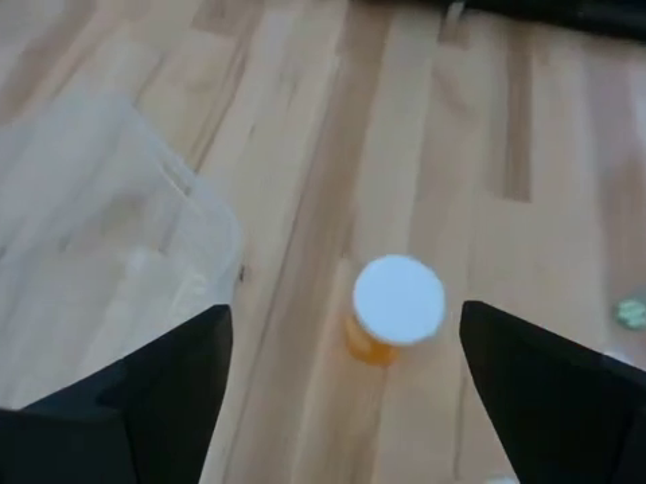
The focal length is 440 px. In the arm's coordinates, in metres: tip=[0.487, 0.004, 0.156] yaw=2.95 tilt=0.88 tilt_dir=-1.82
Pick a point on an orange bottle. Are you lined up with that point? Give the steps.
Orange bottle: at (392, 309)
Where the gripper would land if lowered vertically: (302, 420)
Gap right in the picture ≈ 0.039 m
Gap up in the picture ≈ 0.041 m
Picture right, in the arm's axes = (cos(yaw), sin(yaw)) = (cos(2.95), sin(2.95)) = (-0.982, 0.190)
Picture up, in the arm's axes = (-sin(yaw), cos(yaw)) = (-0.190, -0.982)
Move = gap right * picture right + gap up * picture up = 0.039 * (-0.982, 0.190) + 0.041 * (-0.190, -0.982) = (-0.046, -0.033) m
New position = tip + move = (0.487, 0.004) + (-0.046, -0.033) = (0.441, -0.029) m
Length of the move = sqrt((-0.046)^2 + (-0.033)^2) = 0.057 m
Lined up (within 0.02 m)? 0.057 >= 0.02, so no
